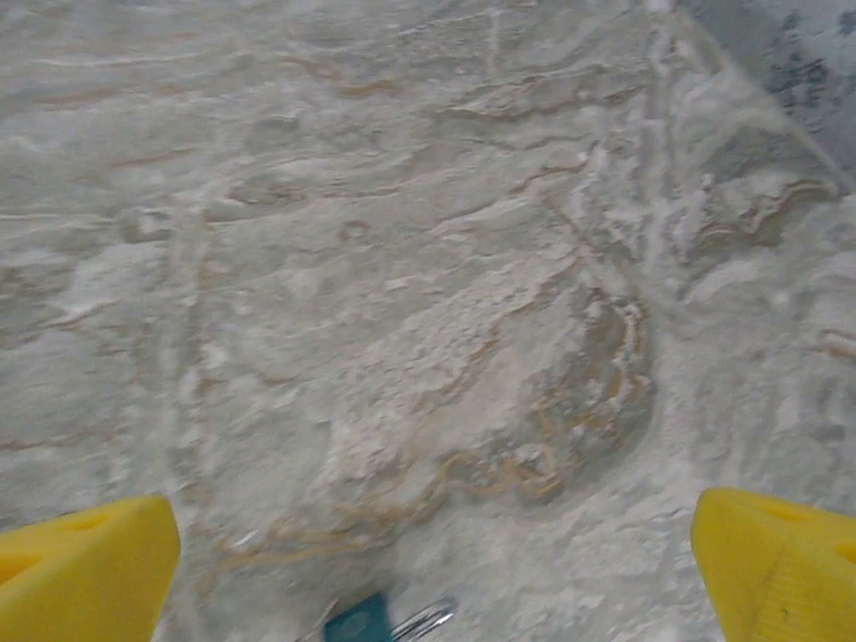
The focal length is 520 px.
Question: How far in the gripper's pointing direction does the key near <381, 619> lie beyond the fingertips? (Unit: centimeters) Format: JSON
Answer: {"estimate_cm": 5.5}

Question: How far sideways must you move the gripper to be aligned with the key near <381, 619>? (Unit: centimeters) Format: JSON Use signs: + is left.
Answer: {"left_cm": 1.9}

